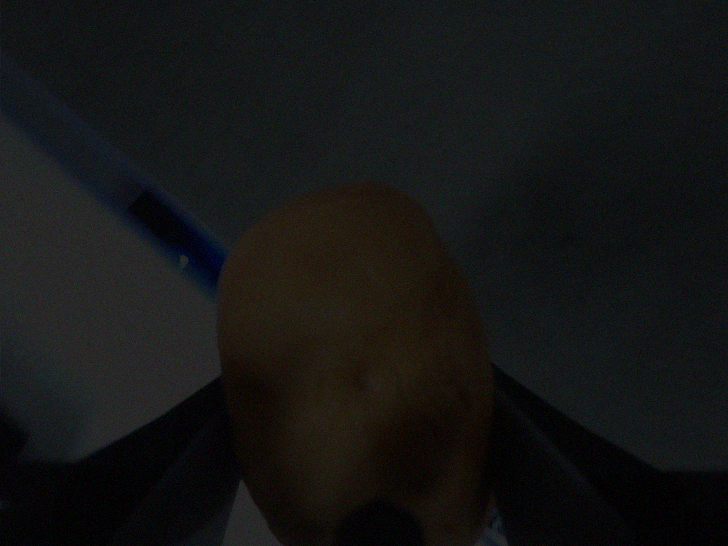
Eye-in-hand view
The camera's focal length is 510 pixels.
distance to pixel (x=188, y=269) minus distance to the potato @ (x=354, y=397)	21.0 cm.
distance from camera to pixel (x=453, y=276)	10.2 cm.
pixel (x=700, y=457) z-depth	30.4 cm.
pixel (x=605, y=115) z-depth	28.9 cm.
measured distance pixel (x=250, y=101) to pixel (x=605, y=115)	19.9 cm.
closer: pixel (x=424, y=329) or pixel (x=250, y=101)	Pixel (x=424, y=329).
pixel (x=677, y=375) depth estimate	30.0 cm.
